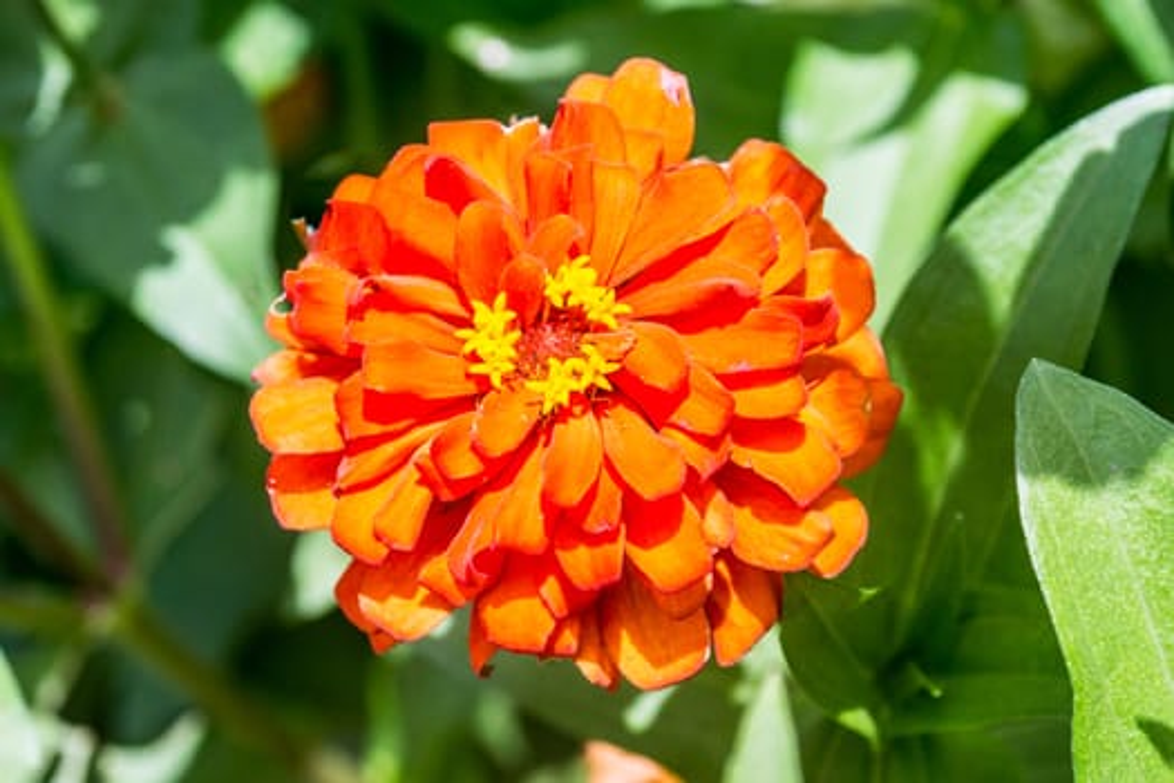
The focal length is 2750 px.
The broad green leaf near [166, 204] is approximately 3 centimetres in width.
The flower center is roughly 2 centimetres across.
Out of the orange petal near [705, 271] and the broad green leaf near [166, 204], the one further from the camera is the broad green leaf.
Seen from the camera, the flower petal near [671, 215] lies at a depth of 30 centimetres.
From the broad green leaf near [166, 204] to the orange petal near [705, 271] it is 13 centimetres.
